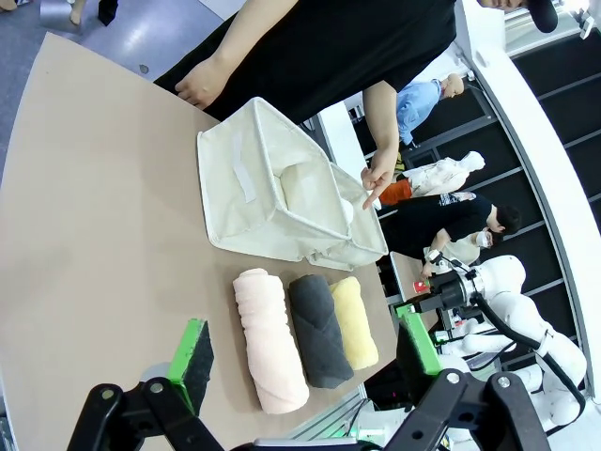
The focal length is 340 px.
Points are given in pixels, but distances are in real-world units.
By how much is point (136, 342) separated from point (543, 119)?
4.529 metres

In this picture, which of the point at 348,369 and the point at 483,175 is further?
the point at 483,175

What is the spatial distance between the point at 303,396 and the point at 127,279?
0.938ft

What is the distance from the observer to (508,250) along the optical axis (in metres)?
3.530

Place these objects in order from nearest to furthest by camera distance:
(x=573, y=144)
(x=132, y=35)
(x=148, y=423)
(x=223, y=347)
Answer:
(x=148, y=423) → (x=223, y=347) → (x=132, y=35) → (x=573, y=144)

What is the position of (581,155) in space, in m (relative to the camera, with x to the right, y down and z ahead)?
(3.374, -0.901, 2.996)

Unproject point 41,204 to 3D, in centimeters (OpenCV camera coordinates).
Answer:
(-26.9, -2.8, 28.3)

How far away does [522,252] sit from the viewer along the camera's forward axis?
3437 mm

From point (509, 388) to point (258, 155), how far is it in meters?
0.453

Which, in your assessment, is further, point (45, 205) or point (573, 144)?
point (573, 144)

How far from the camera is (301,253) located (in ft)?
2.265

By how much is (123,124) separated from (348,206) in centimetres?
65.7

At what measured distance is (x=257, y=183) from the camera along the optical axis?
49.0 centimetres

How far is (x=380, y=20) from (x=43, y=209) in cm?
66.0

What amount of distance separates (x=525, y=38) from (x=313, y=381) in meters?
4.728

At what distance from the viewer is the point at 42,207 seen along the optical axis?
0.284 m

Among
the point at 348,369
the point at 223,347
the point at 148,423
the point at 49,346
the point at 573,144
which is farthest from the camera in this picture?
the point at 573,144

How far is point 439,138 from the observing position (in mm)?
3959

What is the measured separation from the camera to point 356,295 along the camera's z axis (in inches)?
29.91

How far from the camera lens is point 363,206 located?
3.059ft

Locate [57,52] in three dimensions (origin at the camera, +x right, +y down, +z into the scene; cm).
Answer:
(-33.3, -24.6, 33.7)

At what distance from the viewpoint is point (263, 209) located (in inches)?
18.89

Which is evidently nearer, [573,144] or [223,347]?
[223,347]
